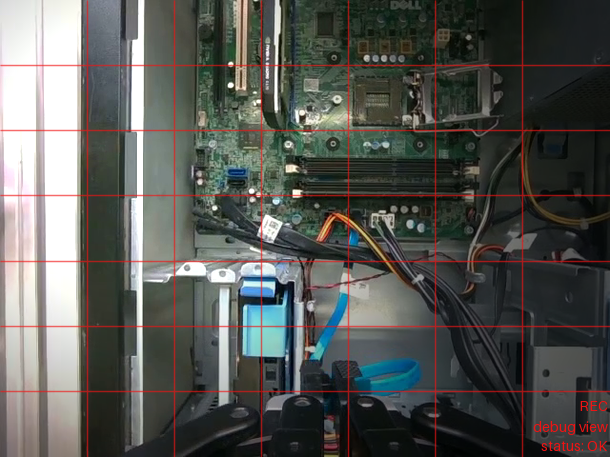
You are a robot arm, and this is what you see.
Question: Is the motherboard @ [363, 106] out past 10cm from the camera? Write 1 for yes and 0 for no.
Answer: 1

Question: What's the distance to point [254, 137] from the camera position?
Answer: ~32.9cm.

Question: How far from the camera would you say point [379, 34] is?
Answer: ~32.5cm.

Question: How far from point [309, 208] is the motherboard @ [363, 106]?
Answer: ~9.9cm.

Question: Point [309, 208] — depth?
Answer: ~32.7cm.

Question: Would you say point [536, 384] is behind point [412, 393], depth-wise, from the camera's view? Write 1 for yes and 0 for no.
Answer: 0

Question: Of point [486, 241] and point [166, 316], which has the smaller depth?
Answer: Point [166, 316].

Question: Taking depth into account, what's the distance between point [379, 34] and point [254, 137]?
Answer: ~14.0cm.

